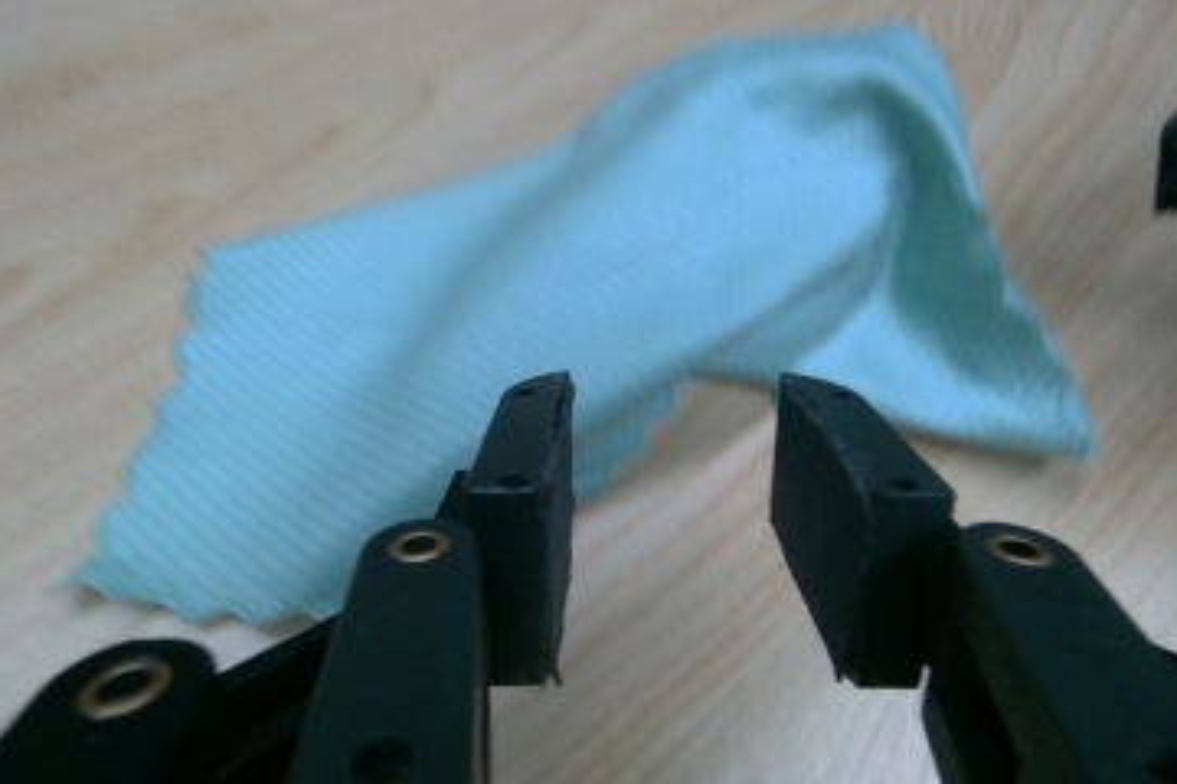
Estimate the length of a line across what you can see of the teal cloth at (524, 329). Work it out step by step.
Physical span: about 19.2 cm
Edge pixels: (160, 406), (989, 231)
Span in the image = sqrt((989 - 160)^2 + (406 - 231)^2) = 847 px
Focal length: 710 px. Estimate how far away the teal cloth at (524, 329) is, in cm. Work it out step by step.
Distance = focal length * physical span / span in the image = 710 * 19.2 / 847 = 16.1 cm
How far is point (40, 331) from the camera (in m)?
0.161
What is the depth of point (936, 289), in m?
0.174
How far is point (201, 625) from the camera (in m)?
0.133
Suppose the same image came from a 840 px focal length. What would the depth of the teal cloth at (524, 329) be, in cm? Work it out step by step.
Distance = focal length * physical span / span in the image = 840 * 19.2 / 847 = 19.0 cm
